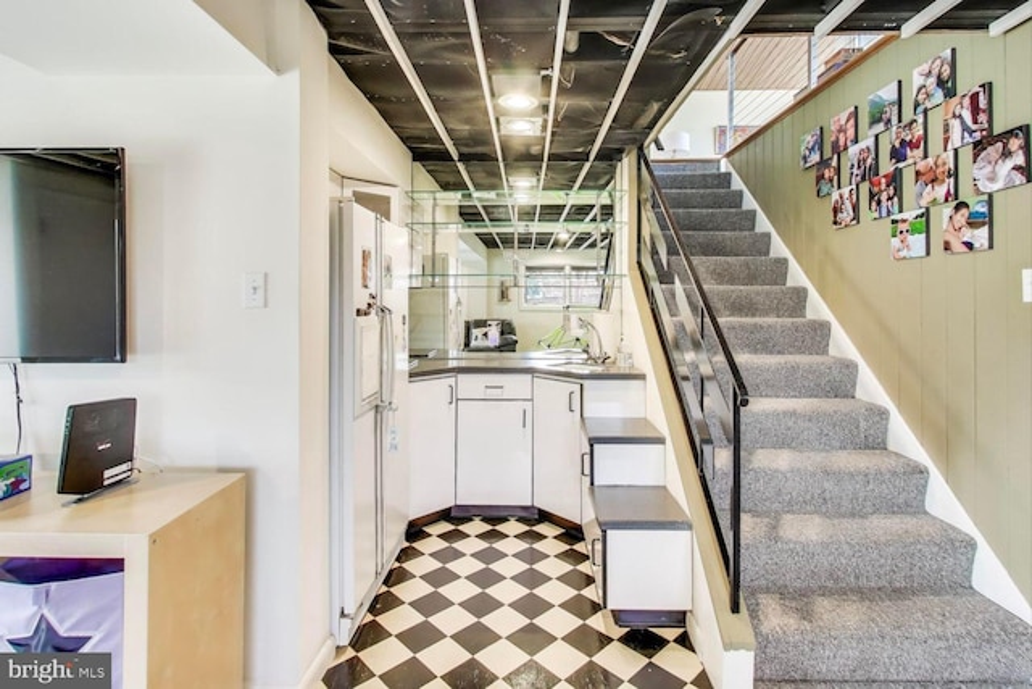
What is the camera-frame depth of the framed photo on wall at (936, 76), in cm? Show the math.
Edges: (954, 48), (913, 113)
Actual size across the line of sight ≈ 31.6 cm
Size in the image = sqrt((954 - 913)^2 + (113 - 48)^2) = 77 px
Focal length ≈ 520 px
Distance from the camera = focal length * actual size / size in the image = 520 * 31.6 / 77 = 213.4 cm
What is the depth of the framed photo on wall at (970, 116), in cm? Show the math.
Edges: (989, 81), (943, 149)
Actual size across the line of sight ≈ 31.2 cm
Size in the image = sqrt((989 - 943)^2 + (149 - 81)^2) = 82 px
Distance from the camera = focal length * actual size / size in the image = 520 * 31.2 / 82 = 197.9 cm
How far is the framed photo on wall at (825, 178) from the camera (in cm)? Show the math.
Edges: (827, 158), (827, 196)
Actual size across the line of sight ≈ 21.0 cm
Size in the image = 196 - 158 = 38 px
Distance from the camera = focal length * actual size / size in the image = 520 * 21.0 / 38 = 287.4 cm
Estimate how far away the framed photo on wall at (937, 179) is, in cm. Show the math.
Edges: (936, 155), (936, 204)
Actual size across the line of sight ≈ 20.5 cm
Size in the image = 204 - 155 = 49 px
Distance from the camera = focal length * actual size / size in the image = 520 * 20.5 / 49 = 217.6 cm
